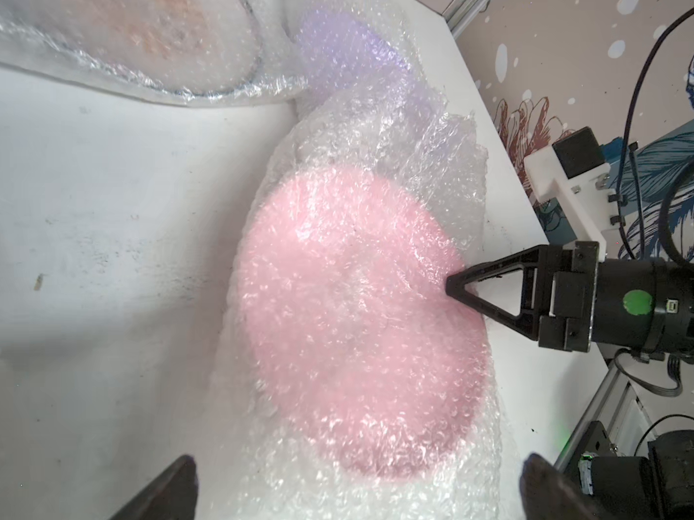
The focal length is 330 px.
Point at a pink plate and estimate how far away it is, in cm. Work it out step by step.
Location: (370, 351)
Edges: (312, 171), (412, 474)
Size in pixels = sqrt((412 - 312)**2 + (474 - 171)**2) = 319 px
Physical size ~ 17.7 cm
Depth = focal length * physical size / size in pixels = 330 * 17.7 / 319 = 18.3 cm
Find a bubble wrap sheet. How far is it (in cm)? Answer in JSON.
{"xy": [200, 50], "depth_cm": 25.2}
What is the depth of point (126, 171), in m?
0.200
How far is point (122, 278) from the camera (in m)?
0.181
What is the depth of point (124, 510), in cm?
7.3
